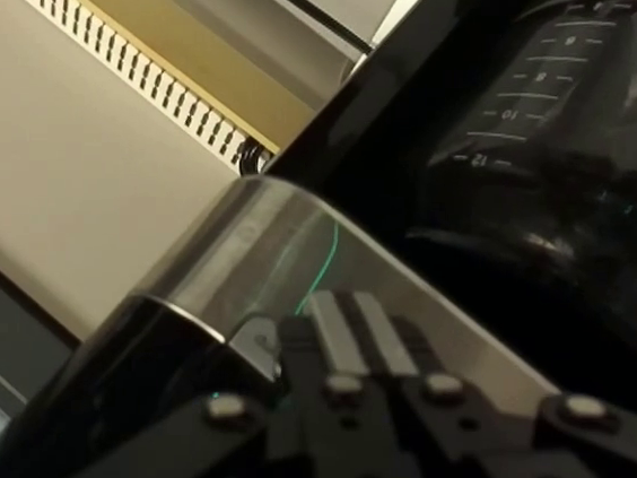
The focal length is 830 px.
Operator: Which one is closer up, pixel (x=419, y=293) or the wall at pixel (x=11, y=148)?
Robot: Pixel (x=419, y=293).
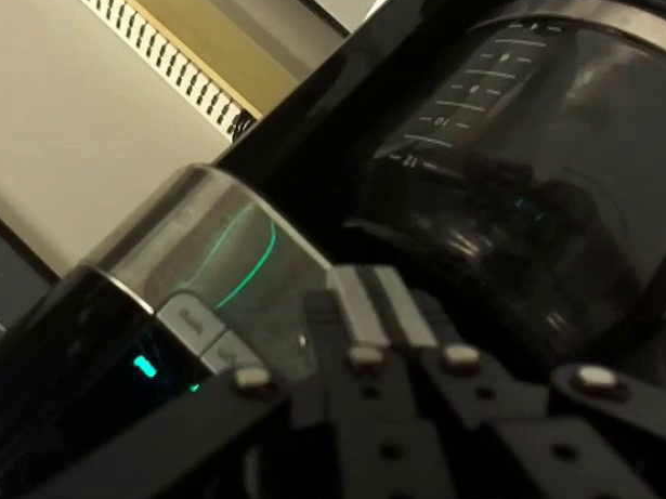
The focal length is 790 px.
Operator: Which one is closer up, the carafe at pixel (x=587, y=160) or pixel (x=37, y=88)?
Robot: The carafe at pixel (x=587, y=160).
